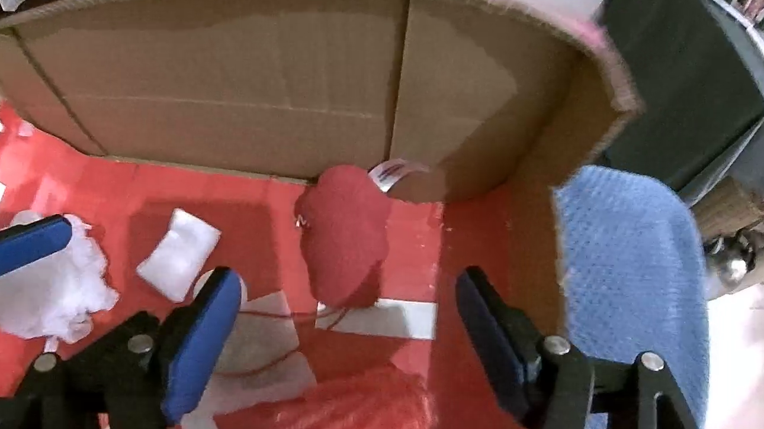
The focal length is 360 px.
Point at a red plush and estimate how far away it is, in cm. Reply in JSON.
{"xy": [344, 214], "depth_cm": 18.0}
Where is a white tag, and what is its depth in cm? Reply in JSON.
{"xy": [387, 174], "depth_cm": 19.0}
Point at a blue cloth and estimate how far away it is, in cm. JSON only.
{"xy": [634, 259], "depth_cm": 19.4}
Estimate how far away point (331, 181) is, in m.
0.19
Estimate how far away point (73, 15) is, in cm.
11.9
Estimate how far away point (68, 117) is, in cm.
19.3
